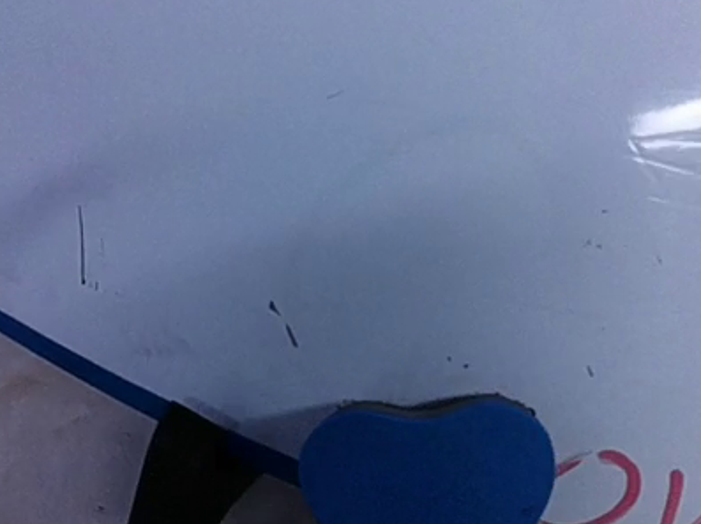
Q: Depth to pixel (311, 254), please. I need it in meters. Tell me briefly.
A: Close to 0.119 m.
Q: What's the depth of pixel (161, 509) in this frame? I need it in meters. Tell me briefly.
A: That's 0.127 m.
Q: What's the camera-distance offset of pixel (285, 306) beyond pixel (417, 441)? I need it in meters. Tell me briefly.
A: Close to 0.036 m.
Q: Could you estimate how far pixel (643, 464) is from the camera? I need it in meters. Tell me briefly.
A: Depth: 0.099 m.
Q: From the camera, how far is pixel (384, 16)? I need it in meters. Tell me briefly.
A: Maybe 0.112 m.
